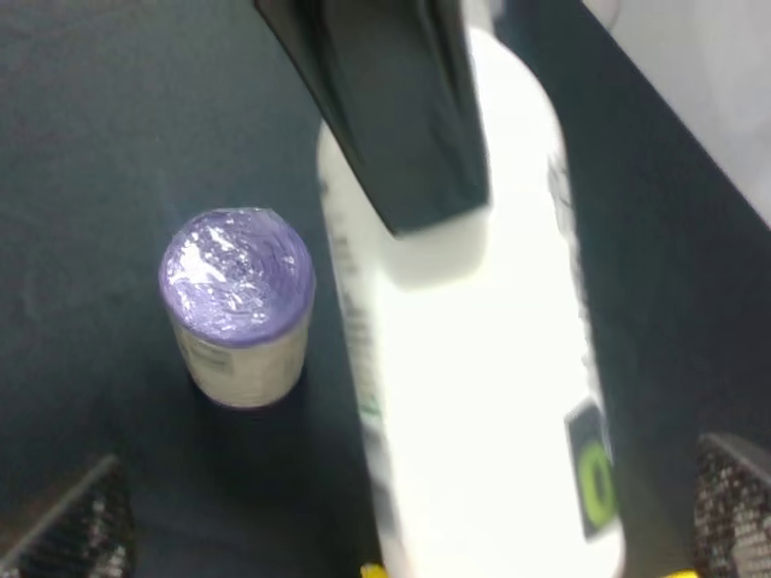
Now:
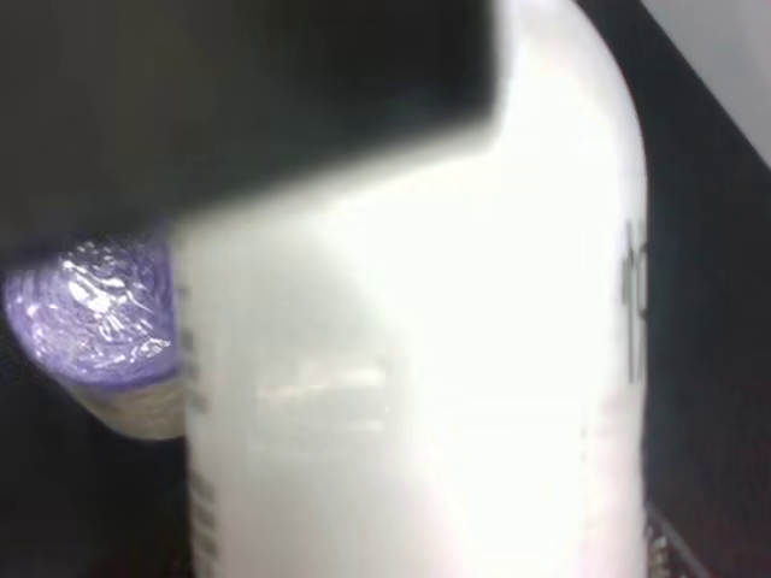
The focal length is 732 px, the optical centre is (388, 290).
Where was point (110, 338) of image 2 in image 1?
[235, 309]
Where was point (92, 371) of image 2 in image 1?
[223, 331]
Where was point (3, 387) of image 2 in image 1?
[129, 367]
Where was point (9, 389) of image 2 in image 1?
[134, 369]
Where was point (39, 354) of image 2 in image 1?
[187, 319]
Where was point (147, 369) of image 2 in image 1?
[261, 330]
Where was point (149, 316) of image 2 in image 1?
[261, 295]
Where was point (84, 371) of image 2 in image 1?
[218, 331]
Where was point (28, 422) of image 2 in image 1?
[149, 394]
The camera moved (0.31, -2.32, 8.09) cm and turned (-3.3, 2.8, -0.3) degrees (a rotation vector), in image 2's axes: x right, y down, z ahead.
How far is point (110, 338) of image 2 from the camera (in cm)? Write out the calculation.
Same point in image 1: (235, 309)
Lens distortion: small
With the camera's turn undone = (235, 309) rotated by (3.3, -2.8, 0.3) degrees = (197, 266)
Disparity in x = 197 − 110 = 87 px
Pixels from centre = 197 − 388 = -191 px
Depth = (focal length × move right − pixels from centre × move ahead) ÷ disparity = (732 × 0.31 − (-191) × 8.09) ÷ 87 = (226.92 − (-1545.19)) ÷ 87 = 1772.11 ÷ 87 = 20.4 cm
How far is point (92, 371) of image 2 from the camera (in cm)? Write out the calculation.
Same point in image 1: (223, 331)
Lens distortion: small
With the camera's turn undone = (223, 331) rotated by (3.3, -2.8, 0.3) degrees = (185, 288)
Disparity in x = 185 − 92 = 93 px
Pixels from centre = 185 − 388 = -203 px
Depth = (focal length × move right − pixels from centre × move ahead) ÷ disparity = (732 × 0.31 − (-203) × 8.09) ÷ 93 = (226.92 − (-1642.27)) ÷ 93 = 1869.19 ÷ 93 = 20.1 cm
